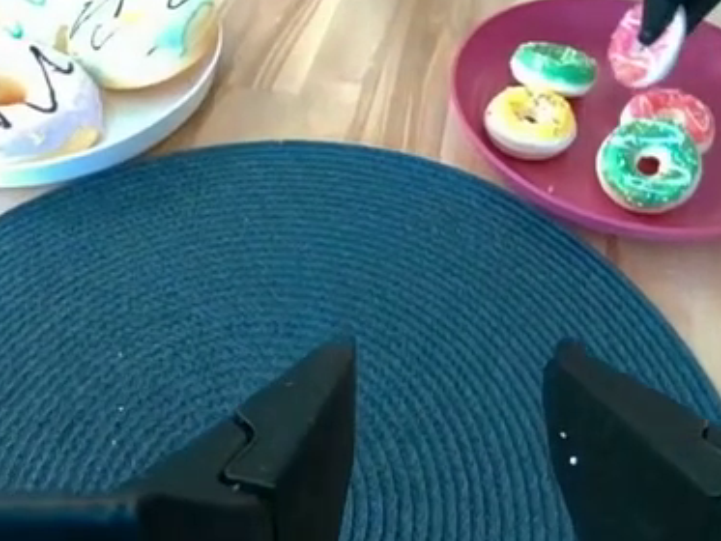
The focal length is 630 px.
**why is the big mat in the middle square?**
it's not square, it's round.

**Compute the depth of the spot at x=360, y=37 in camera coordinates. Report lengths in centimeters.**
roughly 41.3 centimeters

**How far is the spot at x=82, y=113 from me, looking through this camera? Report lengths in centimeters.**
roughly 32.3 centimeters

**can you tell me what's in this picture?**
a robot gripper is over a round dark blue mat on a wooden table, with donuts on a pale plate and small colorful donuts on a magenta plate, one of them held by another dark gripper tip.

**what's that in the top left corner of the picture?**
it's a pale plate with some frosted donuts on it.

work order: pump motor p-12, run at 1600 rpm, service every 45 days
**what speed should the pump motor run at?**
it should run at 1600 rpm.

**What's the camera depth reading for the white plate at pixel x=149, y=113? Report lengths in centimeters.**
roughly 34.8 centimeters

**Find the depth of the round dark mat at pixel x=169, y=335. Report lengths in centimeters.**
roughly 27.4 centimeters

